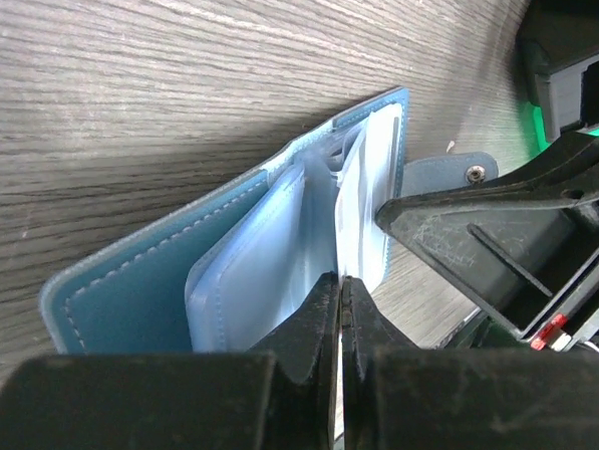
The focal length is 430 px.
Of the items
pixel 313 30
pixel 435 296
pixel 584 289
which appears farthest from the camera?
pixel 435 296

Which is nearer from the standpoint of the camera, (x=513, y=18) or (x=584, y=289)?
(x=584, y=289)

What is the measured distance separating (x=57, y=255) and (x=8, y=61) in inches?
1.56

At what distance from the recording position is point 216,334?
0.116m

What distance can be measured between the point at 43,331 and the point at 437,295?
29.0 cm

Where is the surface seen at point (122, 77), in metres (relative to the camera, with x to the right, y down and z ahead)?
(-0.037, -0.031, 0.097)

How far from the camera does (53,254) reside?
99mm

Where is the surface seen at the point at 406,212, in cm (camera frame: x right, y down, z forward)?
(4.3, -0.5, 17.1)

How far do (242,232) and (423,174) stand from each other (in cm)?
11.1

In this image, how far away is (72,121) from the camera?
0.092m

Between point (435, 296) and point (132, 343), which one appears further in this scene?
point (435, 296)

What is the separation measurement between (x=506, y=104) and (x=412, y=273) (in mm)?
144

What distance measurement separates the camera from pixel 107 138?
0.324 feet

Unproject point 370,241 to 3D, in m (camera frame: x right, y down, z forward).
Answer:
(0.031, 0.007, 0.184)

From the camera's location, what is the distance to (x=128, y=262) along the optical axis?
10.5cm

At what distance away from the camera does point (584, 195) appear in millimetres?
165

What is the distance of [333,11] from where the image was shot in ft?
0.448

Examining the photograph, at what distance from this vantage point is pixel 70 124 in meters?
0.092

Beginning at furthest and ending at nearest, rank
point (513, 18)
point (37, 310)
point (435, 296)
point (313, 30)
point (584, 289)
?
point (435, 296) > point (513, 18) > point (584, 289) > point (313, 30) > point (37, 310)

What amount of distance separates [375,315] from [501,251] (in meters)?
0.102

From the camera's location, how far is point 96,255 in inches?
3.93
